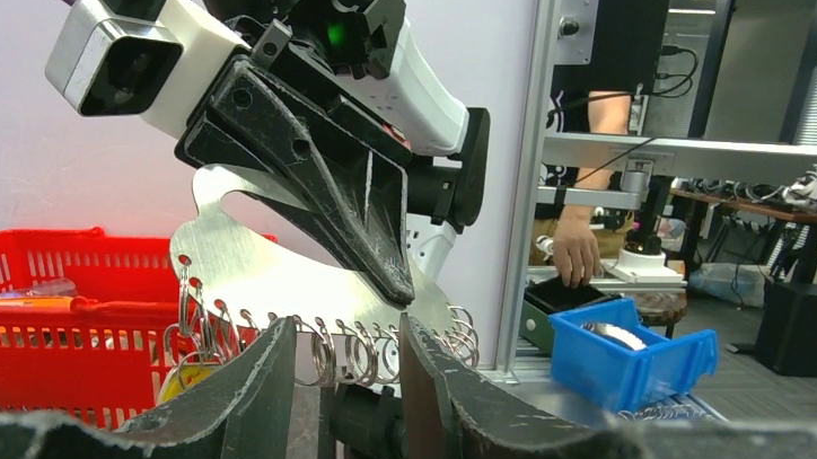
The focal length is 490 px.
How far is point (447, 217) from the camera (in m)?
0.518
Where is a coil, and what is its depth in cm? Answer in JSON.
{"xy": [353, 347], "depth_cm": 17.7}
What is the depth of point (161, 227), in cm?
78.6
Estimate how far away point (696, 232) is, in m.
3.947
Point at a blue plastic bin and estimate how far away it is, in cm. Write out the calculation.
Pixel: (625, 378)
Edges: (552, 371), (716, 335)
Span in pixels = sqrt((716 - 552)**2 + (371 - 335)**2) = 168 px
Physical span ~ 25.5 cm
Distance = focal length * physical span / span in pixels = 490 * 25.5 / 168 = 74.4 cm
